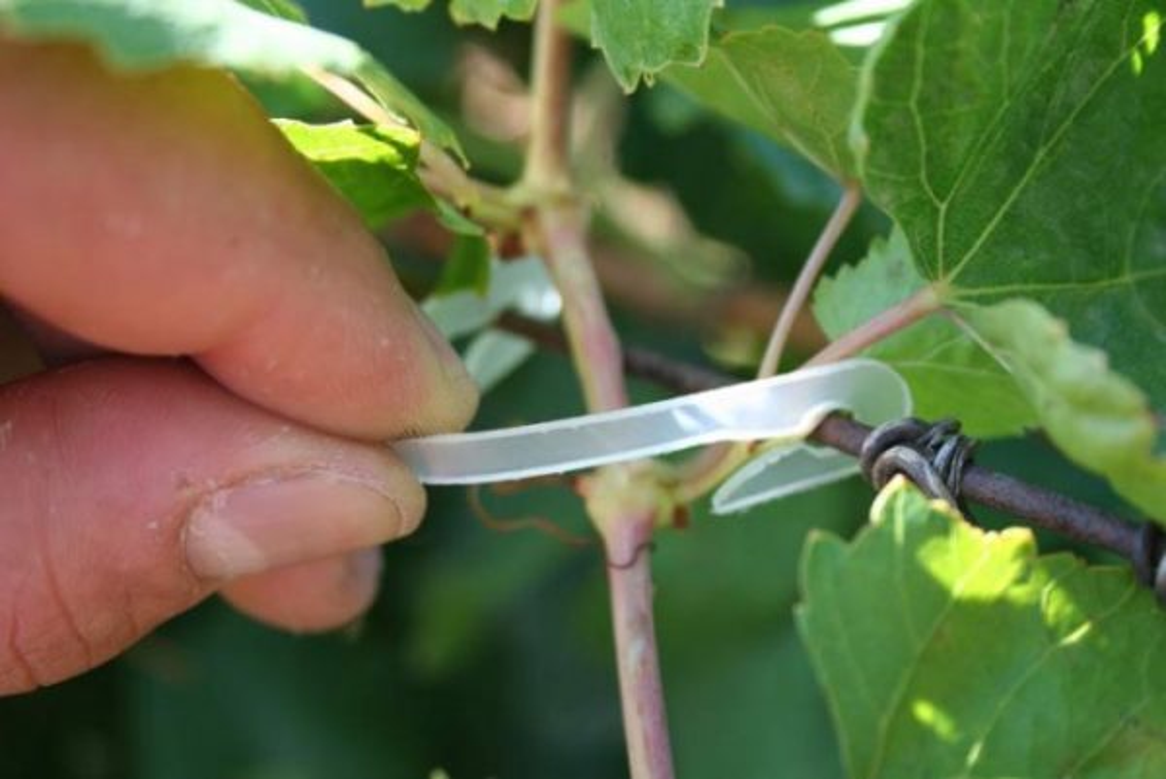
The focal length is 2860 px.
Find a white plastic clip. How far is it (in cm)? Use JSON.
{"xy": [685, 430], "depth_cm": 21.8}
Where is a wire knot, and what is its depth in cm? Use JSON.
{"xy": [920, 457], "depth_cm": 20.5}
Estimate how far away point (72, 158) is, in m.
0.189
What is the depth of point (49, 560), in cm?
22.4
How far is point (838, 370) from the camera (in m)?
0.218
